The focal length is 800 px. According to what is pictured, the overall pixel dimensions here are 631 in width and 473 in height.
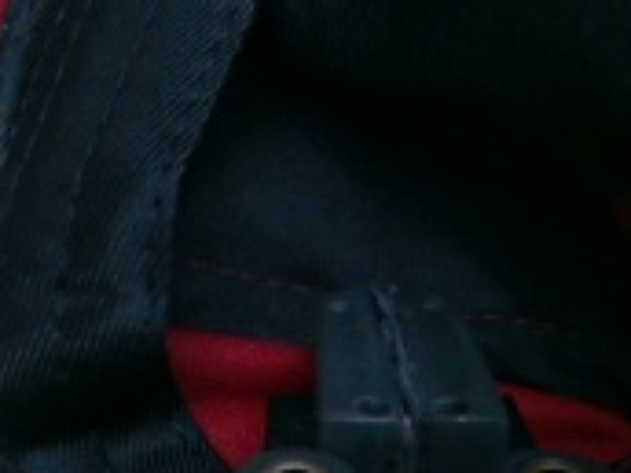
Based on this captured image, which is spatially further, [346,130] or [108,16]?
[346,130]

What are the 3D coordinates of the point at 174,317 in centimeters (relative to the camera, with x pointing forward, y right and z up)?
(9.2, -1.7, -1.0)

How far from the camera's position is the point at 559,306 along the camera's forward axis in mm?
108

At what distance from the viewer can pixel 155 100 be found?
0.277 feet

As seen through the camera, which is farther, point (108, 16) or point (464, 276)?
point (464, 276)

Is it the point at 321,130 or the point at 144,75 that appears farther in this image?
the point at 321,130

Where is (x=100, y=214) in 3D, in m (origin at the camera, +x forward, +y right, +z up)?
(0.082, -0.022, 0.002)

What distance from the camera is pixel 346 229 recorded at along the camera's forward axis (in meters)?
0.105

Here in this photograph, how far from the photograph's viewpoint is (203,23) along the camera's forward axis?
8.6 cm

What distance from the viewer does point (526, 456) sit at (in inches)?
2.89

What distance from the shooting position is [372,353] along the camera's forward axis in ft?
0.285

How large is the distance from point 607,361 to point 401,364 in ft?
0.124

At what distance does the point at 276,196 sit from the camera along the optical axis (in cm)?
10.3

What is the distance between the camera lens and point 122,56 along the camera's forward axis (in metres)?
0.083

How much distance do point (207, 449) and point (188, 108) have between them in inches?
1.44

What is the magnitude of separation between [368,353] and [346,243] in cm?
2.2

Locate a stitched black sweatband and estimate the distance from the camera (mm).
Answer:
[53,291], 79 mm
